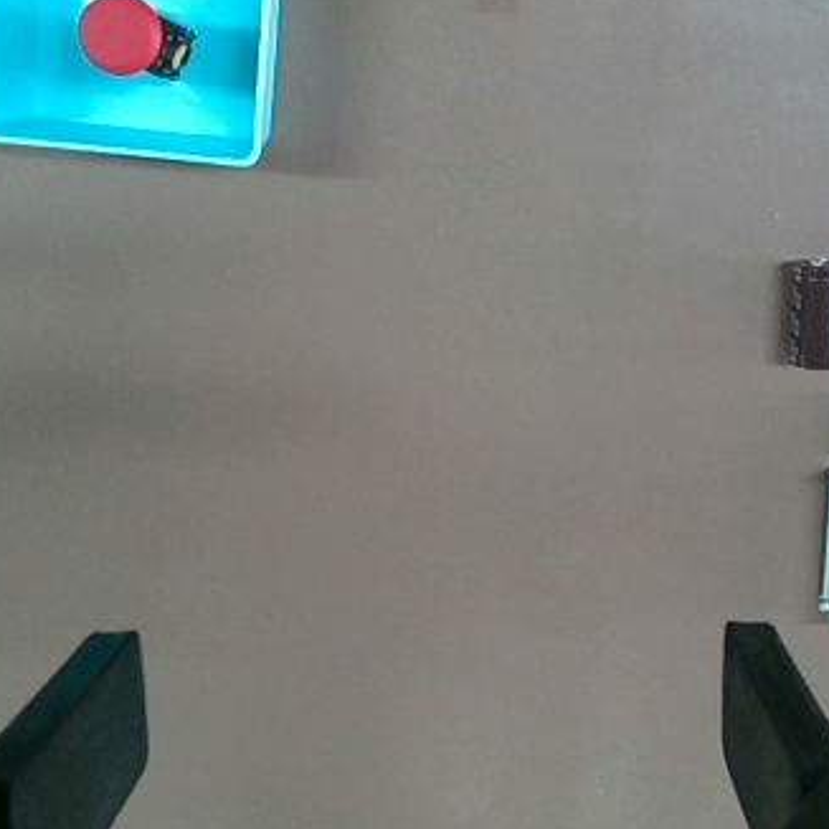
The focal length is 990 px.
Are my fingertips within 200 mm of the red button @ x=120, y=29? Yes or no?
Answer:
no
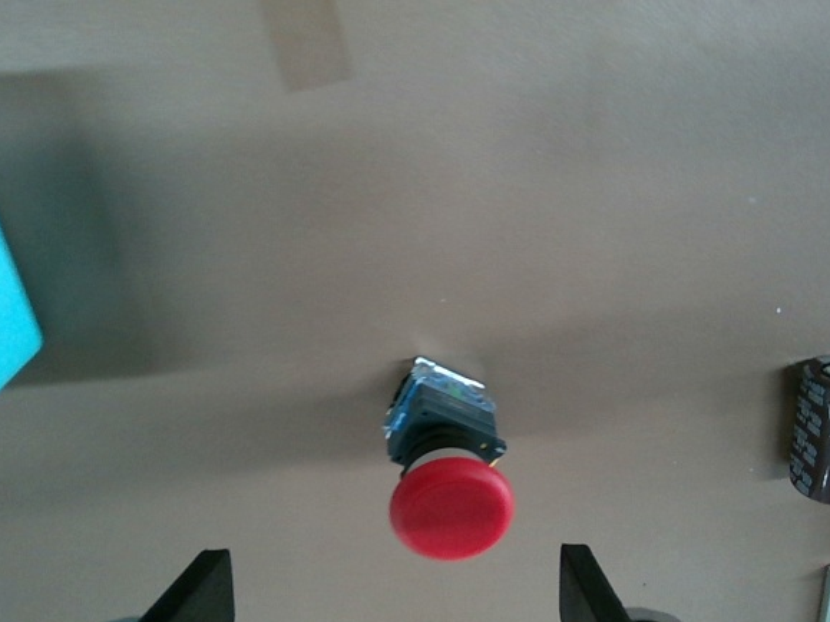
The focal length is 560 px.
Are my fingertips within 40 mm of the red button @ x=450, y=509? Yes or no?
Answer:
yes
